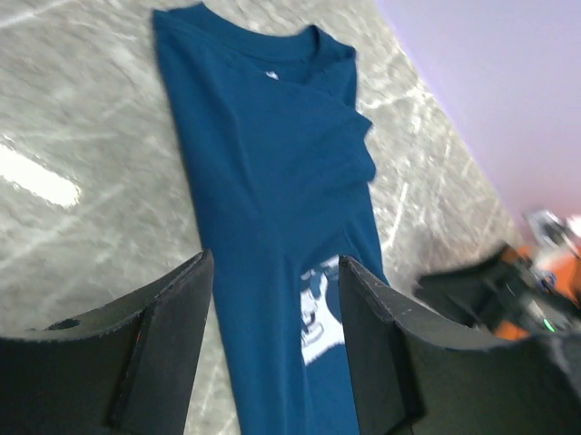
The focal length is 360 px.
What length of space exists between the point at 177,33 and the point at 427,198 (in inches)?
17.19

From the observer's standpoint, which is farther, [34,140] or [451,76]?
[451,76]

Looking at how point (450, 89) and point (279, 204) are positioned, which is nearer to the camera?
point (279, 204)

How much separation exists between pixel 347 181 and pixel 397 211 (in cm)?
13.6

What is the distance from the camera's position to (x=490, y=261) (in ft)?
1.42

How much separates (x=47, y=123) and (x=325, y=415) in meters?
0.40

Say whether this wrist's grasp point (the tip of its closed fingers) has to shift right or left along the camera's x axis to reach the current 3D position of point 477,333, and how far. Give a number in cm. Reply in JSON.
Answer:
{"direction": "right", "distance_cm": 4.5}

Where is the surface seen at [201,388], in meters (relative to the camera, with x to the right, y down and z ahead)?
(-0.080, 0.153, 0.320)

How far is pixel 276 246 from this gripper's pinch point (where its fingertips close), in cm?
19.8

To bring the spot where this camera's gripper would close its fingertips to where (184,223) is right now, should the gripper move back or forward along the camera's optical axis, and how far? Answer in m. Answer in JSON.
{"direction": "forward", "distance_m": 0.160}

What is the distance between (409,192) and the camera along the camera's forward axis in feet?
1.75

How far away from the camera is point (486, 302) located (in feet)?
1.33

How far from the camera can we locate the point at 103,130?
0.27 metres

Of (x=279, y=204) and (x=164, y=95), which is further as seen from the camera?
(x=279, y=204)

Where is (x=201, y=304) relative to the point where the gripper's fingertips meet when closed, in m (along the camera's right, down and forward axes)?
(-0.027, 0.014, -0.019)

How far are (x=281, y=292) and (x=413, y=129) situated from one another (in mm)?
345

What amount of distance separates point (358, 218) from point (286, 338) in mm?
174

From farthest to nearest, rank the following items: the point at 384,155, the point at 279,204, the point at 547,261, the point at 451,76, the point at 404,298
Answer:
the point at 451,76 → the point at 384,155 → the point at 547,261 → the point at 279,204 → the point at 404,298

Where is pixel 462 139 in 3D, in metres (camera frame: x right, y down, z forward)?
(0.317, -0.148, 0.645)

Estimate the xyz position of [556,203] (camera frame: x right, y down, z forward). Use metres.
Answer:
(0.536, -0.033, 0.704)

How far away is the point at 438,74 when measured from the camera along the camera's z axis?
1.791ft

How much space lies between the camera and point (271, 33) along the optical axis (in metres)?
0.37

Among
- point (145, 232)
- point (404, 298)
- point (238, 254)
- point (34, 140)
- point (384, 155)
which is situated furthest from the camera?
point (384, 155)

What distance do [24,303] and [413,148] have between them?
506 mm

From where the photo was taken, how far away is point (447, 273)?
0.46 m

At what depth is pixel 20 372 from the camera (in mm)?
49

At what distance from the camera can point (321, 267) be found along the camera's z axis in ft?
1.35
